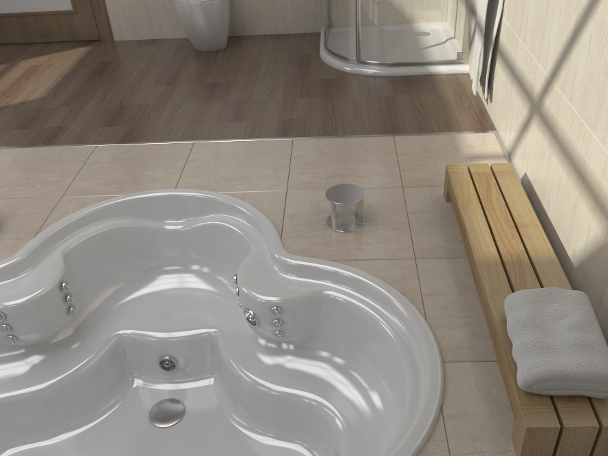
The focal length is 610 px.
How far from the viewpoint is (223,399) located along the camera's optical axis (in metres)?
2.52

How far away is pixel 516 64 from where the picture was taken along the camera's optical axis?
8.70ft

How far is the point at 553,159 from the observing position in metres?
2.20

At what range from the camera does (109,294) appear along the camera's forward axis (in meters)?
2.69

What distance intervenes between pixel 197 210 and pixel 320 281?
76 cm

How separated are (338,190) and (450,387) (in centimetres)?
93

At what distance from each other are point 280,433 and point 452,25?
2.48 metres

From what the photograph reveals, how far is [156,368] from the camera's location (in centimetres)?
260

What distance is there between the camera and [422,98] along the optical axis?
3.37 meters

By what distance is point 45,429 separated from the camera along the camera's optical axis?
2.41m

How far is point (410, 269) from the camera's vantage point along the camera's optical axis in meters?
2.15

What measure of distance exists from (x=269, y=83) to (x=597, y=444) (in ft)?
9.13

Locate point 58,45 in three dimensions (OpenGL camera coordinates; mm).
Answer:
(-1799, 1338, -4526)

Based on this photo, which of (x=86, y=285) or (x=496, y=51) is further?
(x=496, y=51)

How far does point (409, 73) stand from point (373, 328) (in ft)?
6.82

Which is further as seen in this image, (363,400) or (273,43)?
(273,43)

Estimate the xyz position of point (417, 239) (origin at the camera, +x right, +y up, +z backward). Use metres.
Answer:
(0.43, -0.04, -2.30)

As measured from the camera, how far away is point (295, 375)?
7.53 feet

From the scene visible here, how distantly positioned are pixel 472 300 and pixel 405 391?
0.39 metres

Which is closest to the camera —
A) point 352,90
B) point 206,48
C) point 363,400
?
point 363,400

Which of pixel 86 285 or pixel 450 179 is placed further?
pixel 86 285

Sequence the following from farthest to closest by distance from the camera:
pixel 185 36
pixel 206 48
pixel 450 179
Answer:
pixel 185 36, pixel 206 48, pixel 450 179

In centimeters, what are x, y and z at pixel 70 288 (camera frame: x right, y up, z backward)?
(-92, -24, -242)
